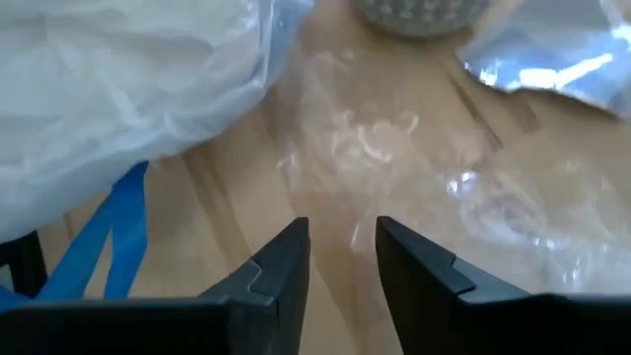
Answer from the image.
Is point (174, 108) further away from the camera than point (428, 152)? no
At what distance from the camera does point (126, 76) appear? 13.4 centimeters.
How far away from the viewer does point (323, 258) sit? Around 15.9 centimeters.
Estimate the distance between the camera and point (531, 158). 15.6 centimeters, roughly.
Checking: how far is point (16, 145) from point (531, 158)? Estimated: 23.6 centimeters.
Estimate, in the real 3D scene, the distance from point (126, 76) to point (174, 108). approx 2.6 centimeters
How far back from the lens is point (16, 145)? 13.6 centimeters or so.
